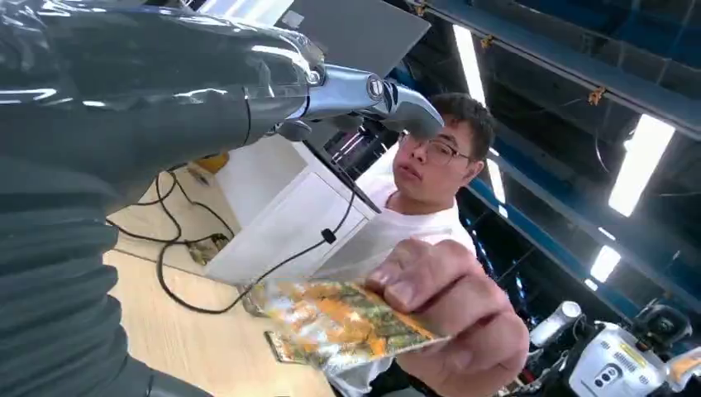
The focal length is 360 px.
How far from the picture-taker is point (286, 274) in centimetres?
66.6
